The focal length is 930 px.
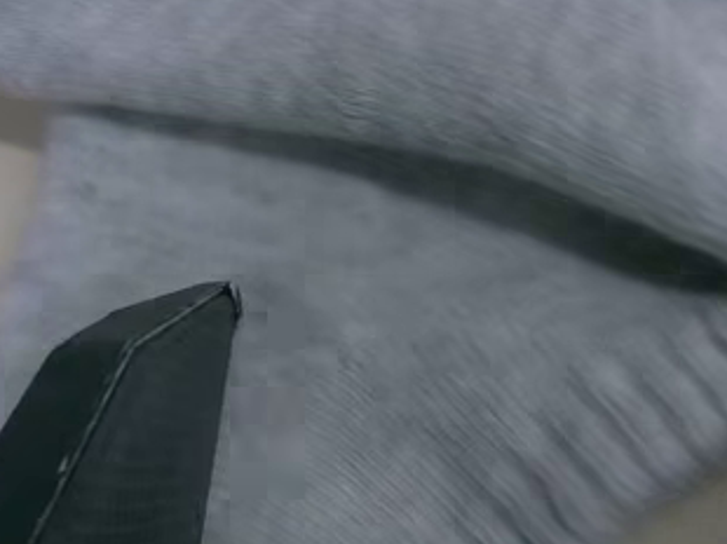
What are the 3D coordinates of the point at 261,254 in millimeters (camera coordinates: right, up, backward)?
(-11, 2, -105)

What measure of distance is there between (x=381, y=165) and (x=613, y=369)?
0.118 feet

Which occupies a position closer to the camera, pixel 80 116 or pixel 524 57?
pixel 524 57

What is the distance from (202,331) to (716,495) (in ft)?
0.169

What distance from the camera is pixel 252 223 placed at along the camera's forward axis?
0.350ft

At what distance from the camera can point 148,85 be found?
0.108 m

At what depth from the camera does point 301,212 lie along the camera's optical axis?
106 millimetres

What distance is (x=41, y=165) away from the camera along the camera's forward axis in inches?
4.51

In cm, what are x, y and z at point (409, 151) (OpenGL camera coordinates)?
(0.5, 1.3, -10.1)

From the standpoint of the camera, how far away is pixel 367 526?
0.291 feet

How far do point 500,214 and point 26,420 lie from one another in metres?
0.051

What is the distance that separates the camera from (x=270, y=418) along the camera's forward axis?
3.84 inches

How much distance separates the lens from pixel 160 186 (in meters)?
0.110

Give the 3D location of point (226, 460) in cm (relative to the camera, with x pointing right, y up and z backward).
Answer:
(-1.4, -1.9, -9.7)

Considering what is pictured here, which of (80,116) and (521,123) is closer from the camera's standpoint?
(521,123)

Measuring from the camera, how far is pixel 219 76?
0.105 meters

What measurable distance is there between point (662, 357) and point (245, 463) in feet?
0.141

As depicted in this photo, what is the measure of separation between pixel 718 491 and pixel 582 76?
0.041 metres

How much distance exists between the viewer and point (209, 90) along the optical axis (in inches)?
4.15

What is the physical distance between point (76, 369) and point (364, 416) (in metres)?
0.030
